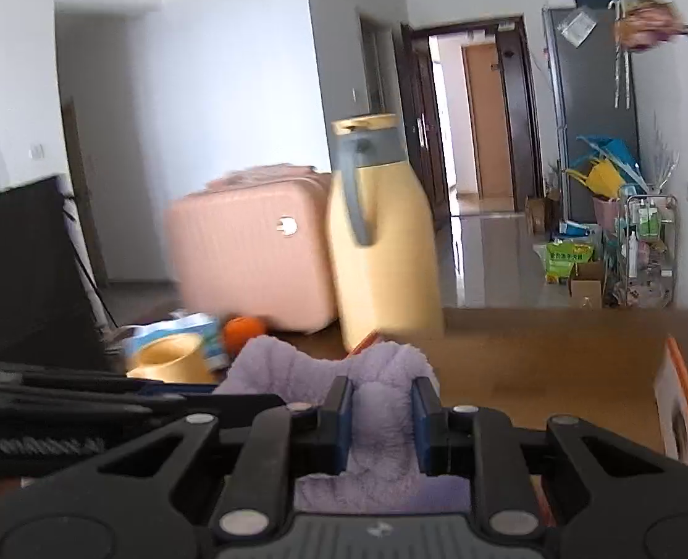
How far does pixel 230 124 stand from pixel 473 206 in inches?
114.21

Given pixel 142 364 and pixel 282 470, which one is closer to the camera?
pixel 282 470

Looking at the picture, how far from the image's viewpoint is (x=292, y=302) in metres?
0.695

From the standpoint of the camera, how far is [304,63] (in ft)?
8.979

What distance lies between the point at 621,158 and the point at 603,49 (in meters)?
0.823

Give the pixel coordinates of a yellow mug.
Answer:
[172, 359]

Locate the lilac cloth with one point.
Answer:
(294, 372)

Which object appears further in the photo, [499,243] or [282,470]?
[499,243]

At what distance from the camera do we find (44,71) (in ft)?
7.447

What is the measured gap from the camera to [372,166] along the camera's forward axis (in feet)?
1.776

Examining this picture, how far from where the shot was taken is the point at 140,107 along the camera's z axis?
3.416 meters

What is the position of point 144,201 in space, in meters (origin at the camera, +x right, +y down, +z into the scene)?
(-1.756, -0.677, 3.723)

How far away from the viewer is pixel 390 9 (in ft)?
12.593

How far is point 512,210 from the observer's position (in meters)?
4.651

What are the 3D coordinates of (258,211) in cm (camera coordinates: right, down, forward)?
(-12.6, -9.9, 66.2)

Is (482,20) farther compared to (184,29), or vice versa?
(482,20)

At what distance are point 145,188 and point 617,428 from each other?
3958mm

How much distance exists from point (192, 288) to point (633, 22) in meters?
0.734

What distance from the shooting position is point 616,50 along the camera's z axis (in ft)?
7.482
